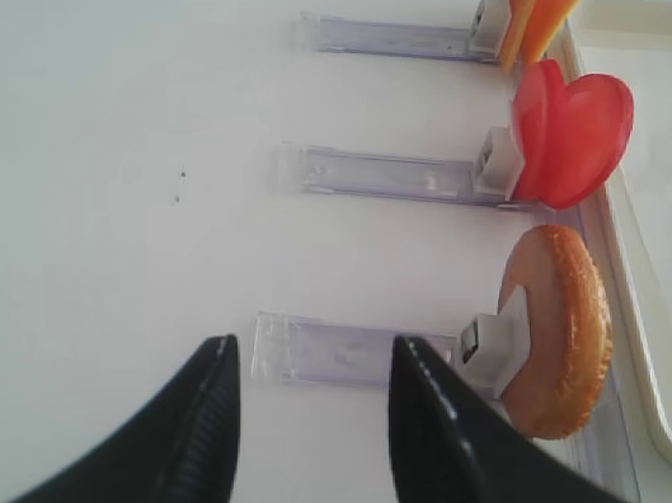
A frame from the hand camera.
Query: Report the depth value at point <128, 10>.
Result: 48.1 centimeters or so.
Query: For my depth test, please say which of point <543, 37> and point <614, 443> is the farther object.
Result: Point <543, 37> is more distant.
Query: Which is at a greater distance from the camera, point <616, 461> or point <661, 186>?
Result: Point <661, 186> is further away.
Query: Looking at this photo, what's the depth of point <408, 188>?
Result: It's 39.9 centimeters away.
Query: What's the z-distance of point <74, 339> from the camera?
Result: Roughly 33.1 centimeters.
